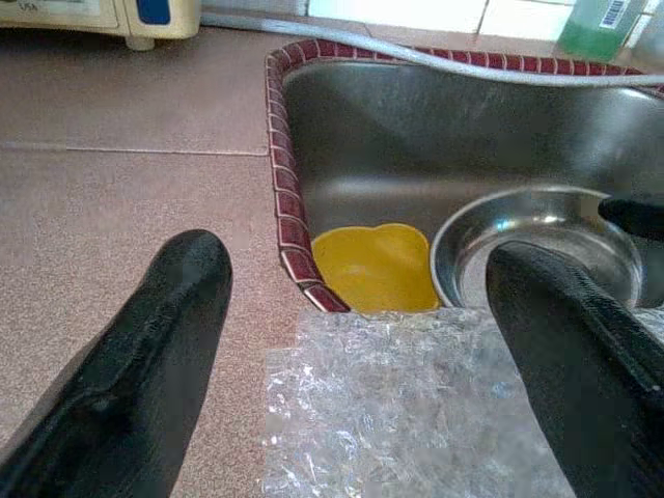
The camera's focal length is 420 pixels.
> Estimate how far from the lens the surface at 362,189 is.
Depth: 45.4 centimeters.
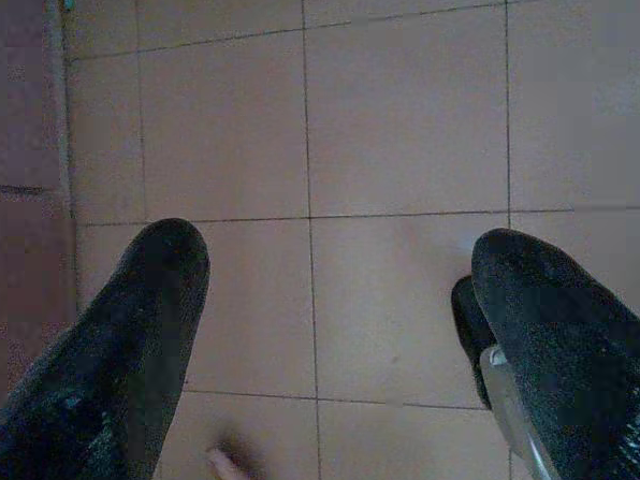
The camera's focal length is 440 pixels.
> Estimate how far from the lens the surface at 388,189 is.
Depth: 66.4 centimeters.
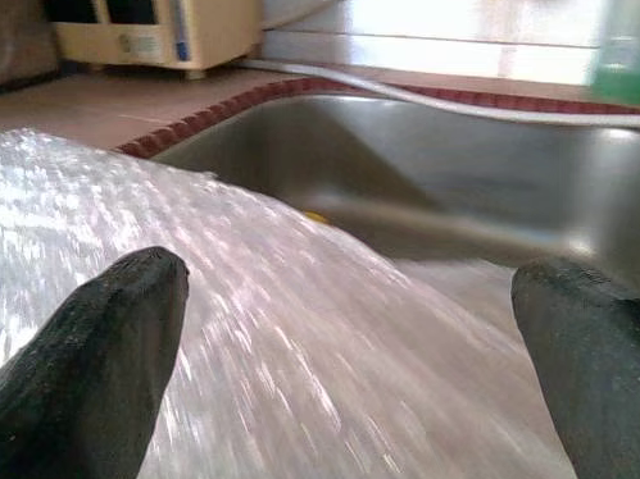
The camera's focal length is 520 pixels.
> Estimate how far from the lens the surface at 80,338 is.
Depth: 6.5 centimeters.
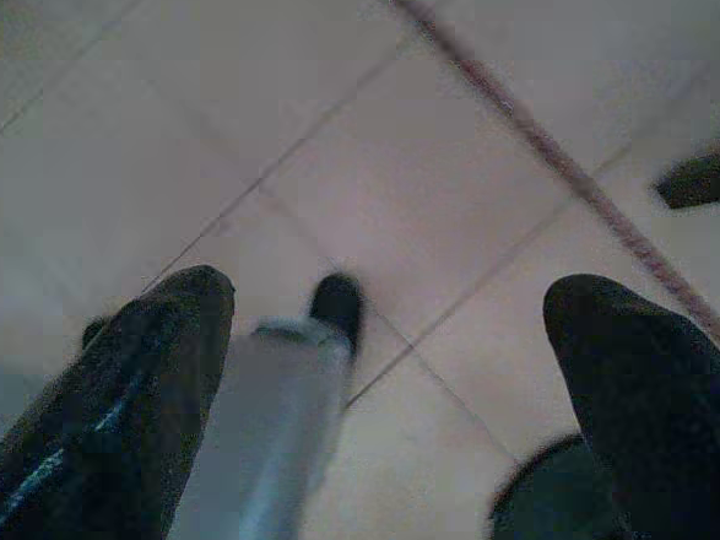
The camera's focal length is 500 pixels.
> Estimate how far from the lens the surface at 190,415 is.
Depth: 7.6 centimeters.
